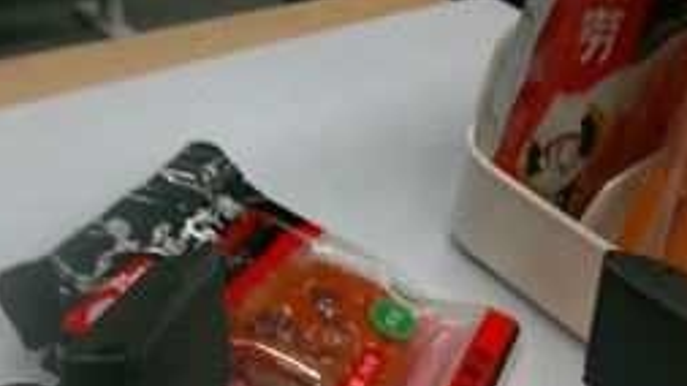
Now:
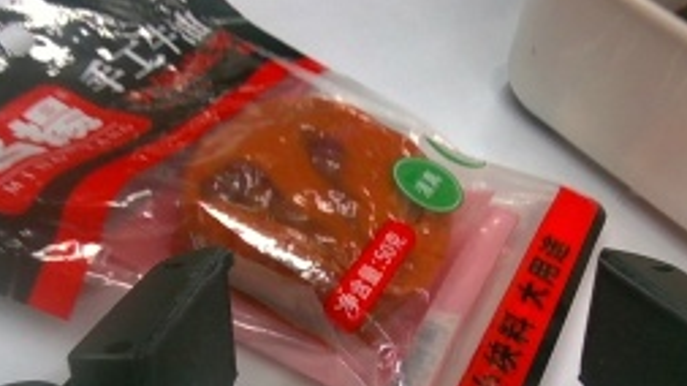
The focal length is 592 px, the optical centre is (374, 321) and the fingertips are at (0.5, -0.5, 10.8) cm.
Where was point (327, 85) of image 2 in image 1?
[324, 246]
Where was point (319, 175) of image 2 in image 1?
[322, 317]
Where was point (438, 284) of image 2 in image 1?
out of view
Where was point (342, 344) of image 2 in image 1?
out of view
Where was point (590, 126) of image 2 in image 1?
[508, 263]
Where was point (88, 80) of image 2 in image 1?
[164, 252]
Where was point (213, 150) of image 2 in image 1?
[252, 303]
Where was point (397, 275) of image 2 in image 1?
[373, 384]
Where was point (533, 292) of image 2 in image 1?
out of view
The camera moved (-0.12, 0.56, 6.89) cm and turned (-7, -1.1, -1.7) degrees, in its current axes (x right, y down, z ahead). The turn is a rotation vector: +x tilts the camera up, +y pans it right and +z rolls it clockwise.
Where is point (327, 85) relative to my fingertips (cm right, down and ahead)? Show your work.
In image 1: (324, 246)
Lens distortion: small
Corrected for the turn = (324, 246) rotated by (7, 1.1, 1.7) degrees = (338, 170)
Parallax in y = 170 - 85 = 85 px
Pixels from centre = 170 - 321 = -151 px
Depth = (focal length × move down - pixels from centre × move ahead) / parallax = (592 × 0.56 - (-151) × 6.89) / 85 = (331.52 - (-1040.39)) / 85 = 1371.91 / 85 = 16.1 cm
Right of the camera = (x - centre x) × depth / focal length = (327 - 374) × 16.1 / 592 = -1.3 cm
Down from the camera = (y - centre y) × depth / focal length = (85 - 321) × 16.1 / 592 = -6.4 cm
Offset = (right, down, depth) - fingertips = (-1.3, -6.4, 16.1) - (0.5, -0.5, 10.8) = (-1.8, -5.9, 5.3) cm
Is that point where the fingertips would close? no
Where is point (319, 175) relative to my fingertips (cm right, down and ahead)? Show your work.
In image 1: (322, 317)
Lens distortion: small
Corrected for the turn = (322, 317) rotated by (7, 1.1, 1.7) degrees = (334, 243)
Parallax in y = 243 - 175 = 68 px
Pixels from centre = 243 - 321 = -78 px
Depth = (focal length × move down - pixels from centre × move ahead) / parallax = (592 × 0.56 - (-78) × 6.89) / 68 = (331.52 - (-537.42)) / 68 = 868.94 / 68 = 12.8 cm
Right of the camera = (x - centre x) × depth / focal length = (319 - 374) × 12.8 / 592 = -1.2 cm
Down from the camera = (y - centre y) × depth / focal length = (175 - 321) × 12.8 / 592 = -3.2 cm
Offset = (right, down, depth) - fingertips = (-1.2, -3.2, 12.8) - (0.5, -0.5, 10.8) = (-1.7, -2.7, 2.0) cm
Is that point where the fingertips would close? no
